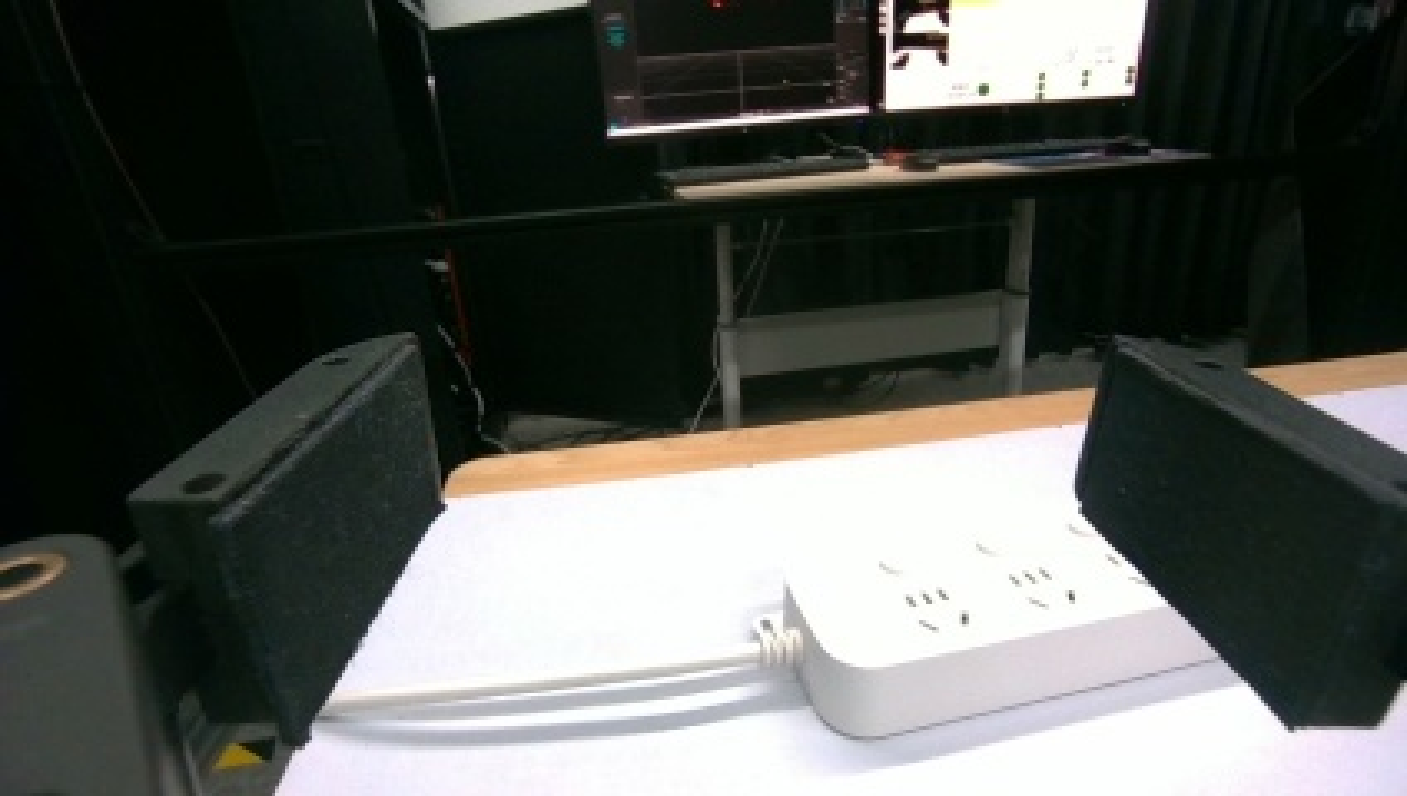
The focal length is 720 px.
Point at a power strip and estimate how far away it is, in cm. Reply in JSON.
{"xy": [1003, 621], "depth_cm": 24.3}
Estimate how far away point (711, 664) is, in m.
0.258
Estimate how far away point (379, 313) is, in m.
1.354
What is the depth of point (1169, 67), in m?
2.061
